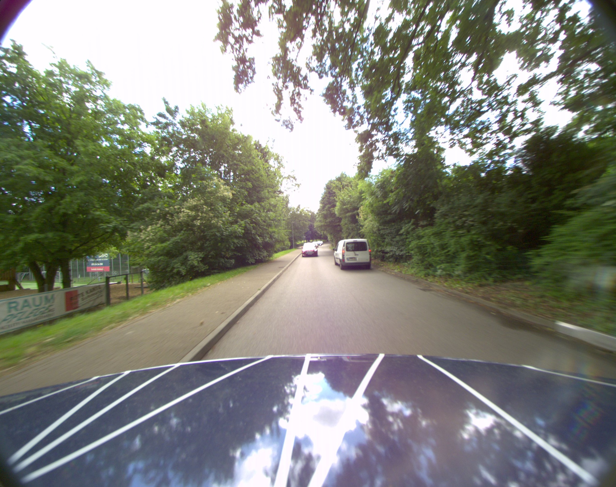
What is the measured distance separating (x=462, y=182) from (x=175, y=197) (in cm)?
1436

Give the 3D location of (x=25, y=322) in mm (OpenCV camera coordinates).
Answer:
(-11503, 3084, 8757)

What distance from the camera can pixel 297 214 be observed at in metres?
57.2

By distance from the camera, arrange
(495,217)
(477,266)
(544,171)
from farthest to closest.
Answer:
(544,171) → (477,266) → (495,217)

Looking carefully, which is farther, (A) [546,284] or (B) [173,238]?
(B) [173,238]

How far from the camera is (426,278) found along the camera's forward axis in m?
8.12

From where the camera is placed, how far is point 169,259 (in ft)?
33.4

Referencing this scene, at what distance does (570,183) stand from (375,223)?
7.28 m

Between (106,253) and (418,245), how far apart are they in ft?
88.7

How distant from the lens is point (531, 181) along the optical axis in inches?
257

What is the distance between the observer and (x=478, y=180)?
28.4 ft

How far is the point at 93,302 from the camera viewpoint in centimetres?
1181

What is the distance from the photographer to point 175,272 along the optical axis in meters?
10.9

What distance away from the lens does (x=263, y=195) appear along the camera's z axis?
1498 centimetres

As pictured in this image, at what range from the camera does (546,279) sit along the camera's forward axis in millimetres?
4386

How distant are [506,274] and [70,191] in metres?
17.9

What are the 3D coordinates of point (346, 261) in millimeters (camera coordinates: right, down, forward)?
(1913, 824, 11128)

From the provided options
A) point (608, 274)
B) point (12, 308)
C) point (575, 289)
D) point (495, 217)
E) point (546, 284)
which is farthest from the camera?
point (12, 308)

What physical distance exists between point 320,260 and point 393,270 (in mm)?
10069

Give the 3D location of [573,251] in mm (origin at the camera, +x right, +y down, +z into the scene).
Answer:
(4459, 100, 3649)

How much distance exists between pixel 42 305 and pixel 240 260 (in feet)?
31.3

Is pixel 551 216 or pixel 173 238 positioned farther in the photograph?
pixel 173 238
